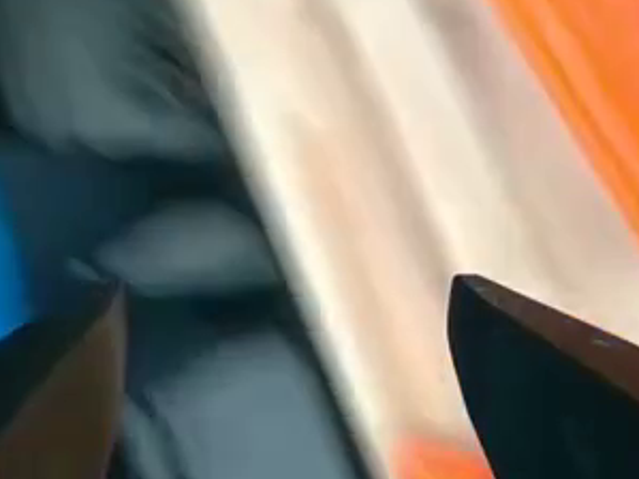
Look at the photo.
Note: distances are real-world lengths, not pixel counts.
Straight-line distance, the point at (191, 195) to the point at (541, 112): 0.221 m.
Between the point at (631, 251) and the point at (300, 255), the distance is 0.166 m.
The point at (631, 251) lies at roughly 0.276 m from the camera.
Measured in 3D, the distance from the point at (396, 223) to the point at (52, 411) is 0.277 m.
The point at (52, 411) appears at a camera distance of 0.071 m.
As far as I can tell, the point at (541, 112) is 0.286 m from the camera.
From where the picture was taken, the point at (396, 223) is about 0.340 m away.
